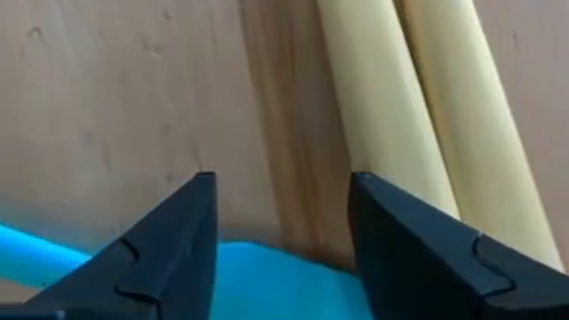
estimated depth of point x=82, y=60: 10.9 centimeters.
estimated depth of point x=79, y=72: 10.9 centimeters.
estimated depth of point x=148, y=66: 11.1 centimeters.
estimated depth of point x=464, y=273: 6.9 centimeters.
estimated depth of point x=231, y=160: 11.7 centimeters.
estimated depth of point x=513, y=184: 11.5 centimeters.
